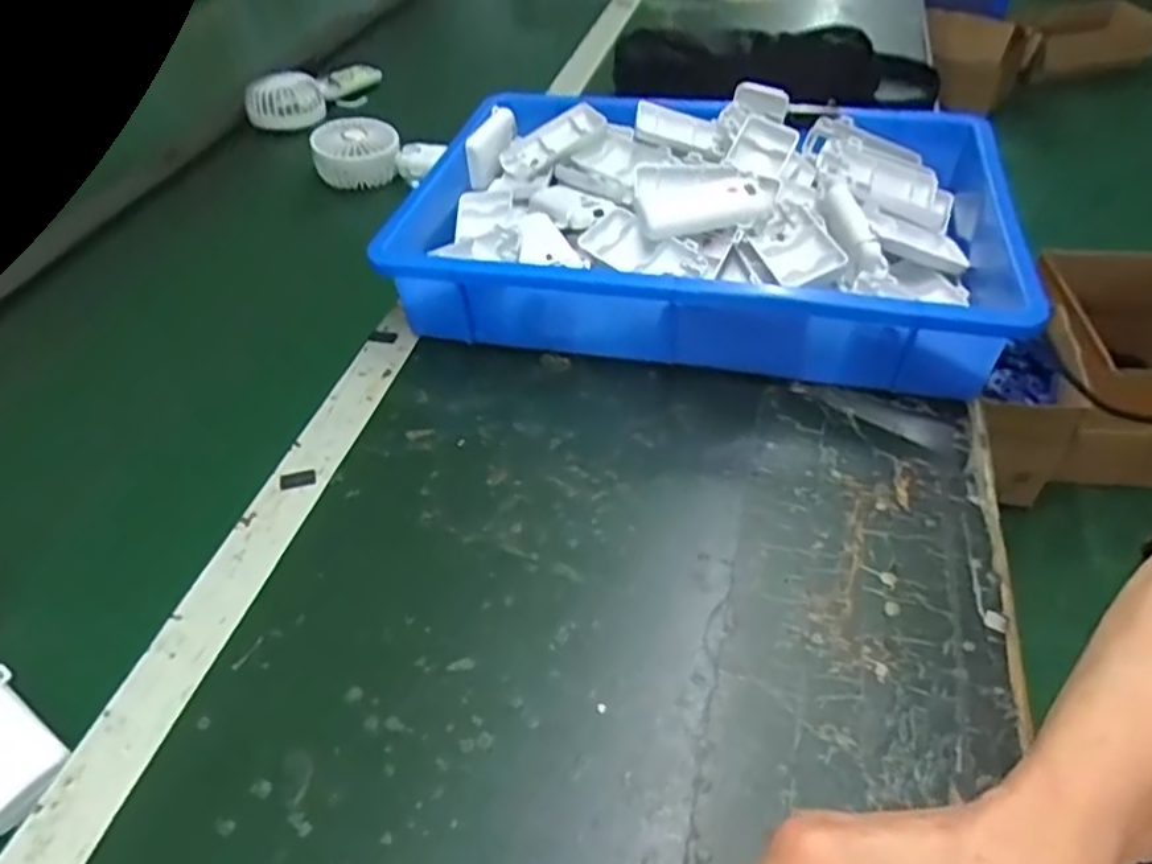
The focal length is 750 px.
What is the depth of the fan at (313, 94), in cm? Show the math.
Endpoints: (244, 95), (380, 82)
Actual size ≈ 16.8 cm
Size in pixels = √((380 − 244)² + (95 − 82)²) = 137 px
Depth = focal length × actual size ÷ size in pixels = 750 × 16.8 ÷ 137 = 92.0 cm
